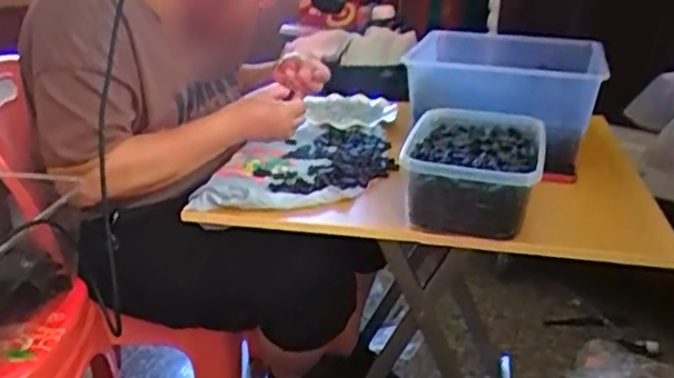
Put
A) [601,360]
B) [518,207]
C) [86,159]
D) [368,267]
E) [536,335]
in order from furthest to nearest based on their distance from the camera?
[536,335] > [601,360] > [368,267] > [86,159] > [518,207]

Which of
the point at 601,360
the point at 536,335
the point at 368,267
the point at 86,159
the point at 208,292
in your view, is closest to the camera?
the point at 86,159

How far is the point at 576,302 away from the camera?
1604 millimetres

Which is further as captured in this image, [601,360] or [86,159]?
[601,360]

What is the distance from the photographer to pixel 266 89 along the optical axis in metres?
1.05

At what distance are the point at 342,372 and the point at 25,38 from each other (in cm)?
75.3

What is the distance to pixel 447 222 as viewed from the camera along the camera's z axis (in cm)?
83.6

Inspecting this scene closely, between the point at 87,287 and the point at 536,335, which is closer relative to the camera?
the point at 87,287

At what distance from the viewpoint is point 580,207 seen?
3.293ft

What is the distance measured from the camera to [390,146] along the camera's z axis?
111.2 centimetres

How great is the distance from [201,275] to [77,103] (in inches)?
11.16

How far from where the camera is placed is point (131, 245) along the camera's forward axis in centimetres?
103.4

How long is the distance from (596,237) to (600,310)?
59.6cm

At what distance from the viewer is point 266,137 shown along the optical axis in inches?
42.08

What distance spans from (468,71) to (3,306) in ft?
2.26

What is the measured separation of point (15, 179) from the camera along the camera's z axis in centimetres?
99.1

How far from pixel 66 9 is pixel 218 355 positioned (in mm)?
559

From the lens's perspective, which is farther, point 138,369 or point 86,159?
point 138,369

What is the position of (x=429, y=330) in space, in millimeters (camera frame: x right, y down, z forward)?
(135, 206, 1031)

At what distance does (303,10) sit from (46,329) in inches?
80.28

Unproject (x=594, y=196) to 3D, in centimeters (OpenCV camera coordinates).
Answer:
(37.1, 1.0, 101.9)

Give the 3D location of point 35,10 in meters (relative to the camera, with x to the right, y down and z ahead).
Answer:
(-0.408, -0.241, 0.956)

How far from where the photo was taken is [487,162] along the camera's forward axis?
0.83 meters
